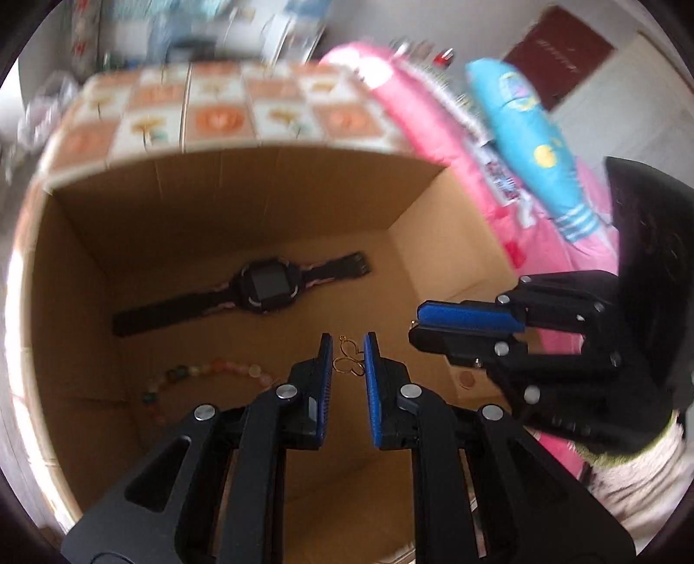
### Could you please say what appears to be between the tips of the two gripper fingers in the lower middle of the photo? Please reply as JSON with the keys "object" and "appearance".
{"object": "small piece of jewellery, possibly a ring or earring", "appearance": "thin, gold-coloured metal loops"}

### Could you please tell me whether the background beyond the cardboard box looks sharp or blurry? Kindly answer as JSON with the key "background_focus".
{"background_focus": "blurry"}

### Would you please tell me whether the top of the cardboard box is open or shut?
Open

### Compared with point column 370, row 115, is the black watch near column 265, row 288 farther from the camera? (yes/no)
No.

